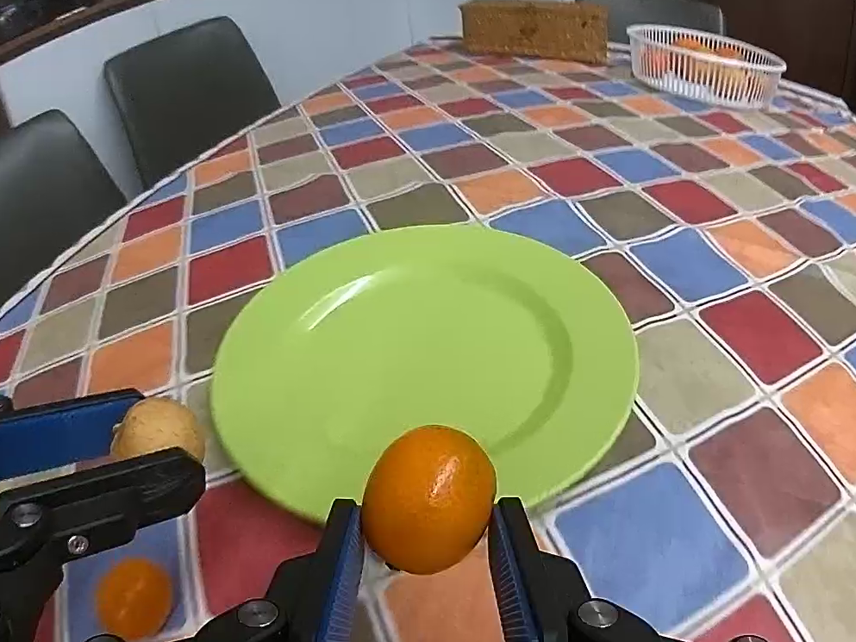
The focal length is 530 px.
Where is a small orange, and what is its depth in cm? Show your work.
Position in the image: (429, 490)
Endpoints: (404, 570), (452, 428)
Size in pixels = sqrt((452 - 404)**2 + (570 - 428)**2) = 150 px
Physical size ~ 3.3 cm
Depth = focal length * physical size / size in pixels = 530 * 3.3 / 150 = 11.7 cm
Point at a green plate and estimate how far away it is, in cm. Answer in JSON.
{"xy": [477, 331], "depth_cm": 28.7}
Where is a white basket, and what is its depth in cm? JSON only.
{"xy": [727, 74], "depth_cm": 57.5}
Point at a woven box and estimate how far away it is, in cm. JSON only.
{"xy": [526, 28], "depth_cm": 74.3}
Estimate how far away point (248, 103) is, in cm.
101.4
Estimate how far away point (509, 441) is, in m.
0.23
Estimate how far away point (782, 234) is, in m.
0.35
